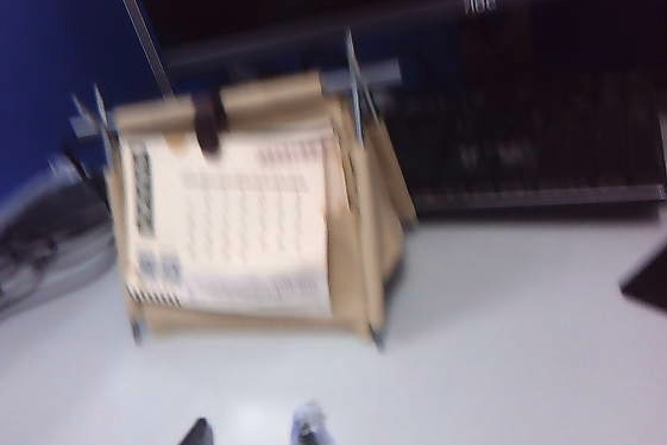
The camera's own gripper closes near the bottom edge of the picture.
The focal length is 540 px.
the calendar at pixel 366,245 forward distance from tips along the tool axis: 199 millimetres.
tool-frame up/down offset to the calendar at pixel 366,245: Down: 100 millimetres.
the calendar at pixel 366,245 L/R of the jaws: Right.
